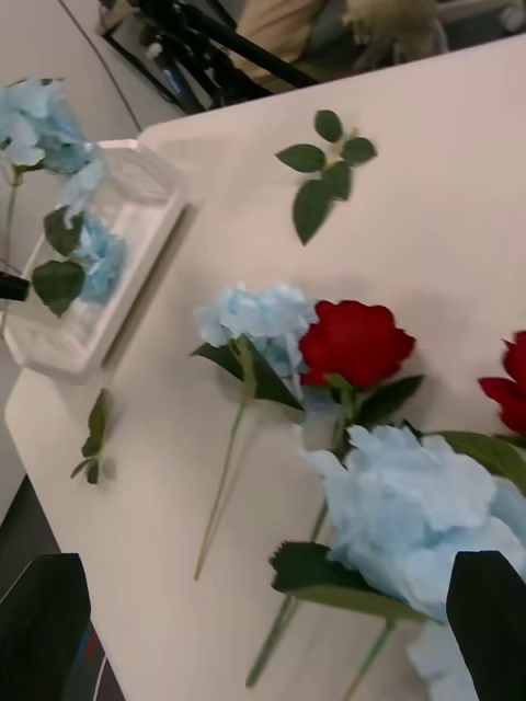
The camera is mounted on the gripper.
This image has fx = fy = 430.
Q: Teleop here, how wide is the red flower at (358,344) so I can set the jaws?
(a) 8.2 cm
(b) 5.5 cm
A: a
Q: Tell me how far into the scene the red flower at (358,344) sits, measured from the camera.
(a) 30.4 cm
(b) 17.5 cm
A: a
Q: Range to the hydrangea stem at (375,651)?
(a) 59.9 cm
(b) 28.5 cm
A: b
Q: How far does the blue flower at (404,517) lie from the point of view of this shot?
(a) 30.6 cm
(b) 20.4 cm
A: b
